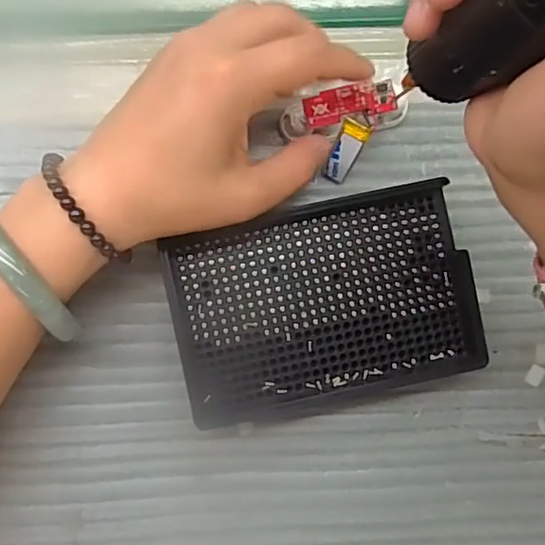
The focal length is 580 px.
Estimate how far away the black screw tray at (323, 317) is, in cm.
28.0
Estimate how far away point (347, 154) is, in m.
0.28
